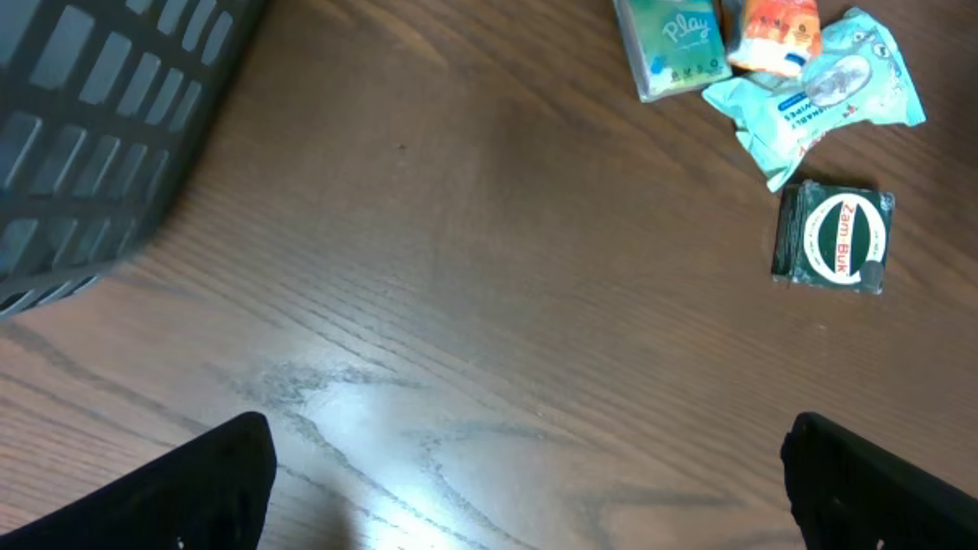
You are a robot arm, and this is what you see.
- the dark green packet forward offset from fingertips along the approach axis (metres): 0.229
- gripper lateral delta to the dark green packet (metres): right 0.190
